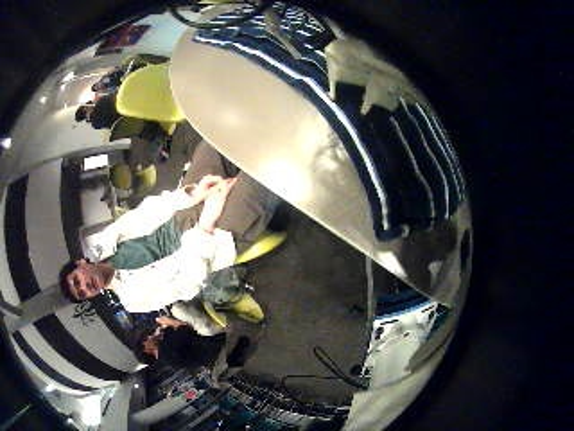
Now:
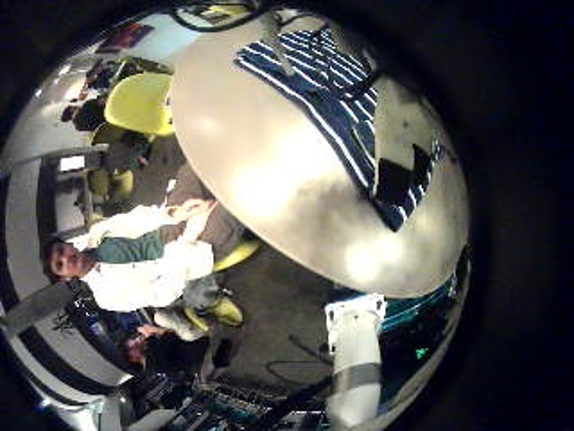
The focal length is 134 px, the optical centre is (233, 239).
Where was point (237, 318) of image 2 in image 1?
[258, 316]
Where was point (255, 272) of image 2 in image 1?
[280, 267]
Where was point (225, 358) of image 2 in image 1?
[240, 358]
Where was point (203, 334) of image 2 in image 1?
[220, 331]
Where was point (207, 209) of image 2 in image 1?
[224, 188]
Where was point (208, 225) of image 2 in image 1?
[227, 209]
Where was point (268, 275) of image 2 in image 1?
[294, 273]
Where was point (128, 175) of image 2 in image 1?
[151, 169]
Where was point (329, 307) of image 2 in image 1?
[378, 323]
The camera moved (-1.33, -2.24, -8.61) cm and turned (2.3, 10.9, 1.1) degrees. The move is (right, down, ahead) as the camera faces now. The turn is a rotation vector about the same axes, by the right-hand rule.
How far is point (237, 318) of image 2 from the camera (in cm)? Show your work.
Match in image 1: (258, 316)
Lens distortion: too large to triangulate
Depth ≈ 136.7 cm
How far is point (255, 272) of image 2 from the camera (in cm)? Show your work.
Match in image 1: (280, 267)
Lens distortion: small
Without the rotation = (280, 267) rotated by (-2.3, -10.9, -1.1) degrees = (254, 271)
Parallax in x = 254 - 255 = -1 px, too small to triangulate
Depth ≈ 116.0 cm
